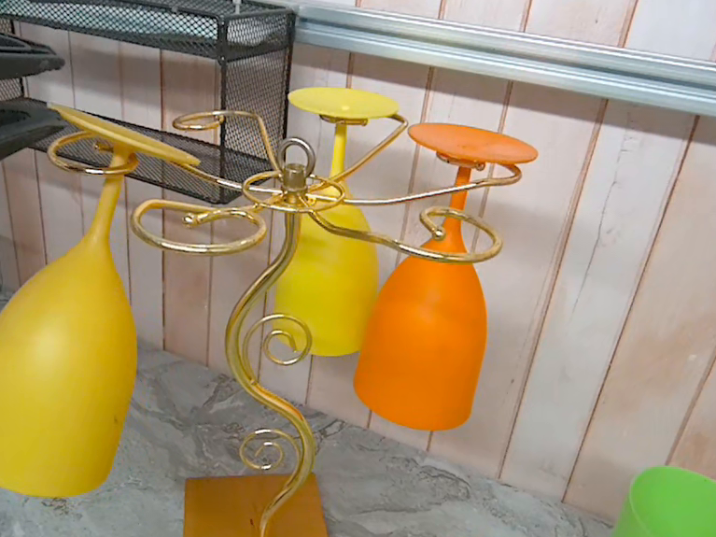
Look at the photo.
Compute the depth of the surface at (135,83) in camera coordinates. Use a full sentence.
The camera is separated from the surface at (135,83) by 68 cm.
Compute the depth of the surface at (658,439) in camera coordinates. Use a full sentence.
The camera is separated from the surface at (658,439) by 59 cm.
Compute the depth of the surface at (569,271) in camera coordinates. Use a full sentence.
The camera is separated from the surface at (569,271) by 58 cm.
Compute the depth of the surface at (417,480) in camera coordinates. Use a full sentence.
The camera is separated from the surface at (417,480) by 62 cm.
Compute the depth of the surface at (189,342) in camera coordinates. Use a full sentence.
The camera is separated from the surface at (189,342) by 78 cm.
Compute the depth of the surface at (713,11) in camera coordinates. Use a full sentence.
The camera is separated from the surface at (713,11) by 48 cm.
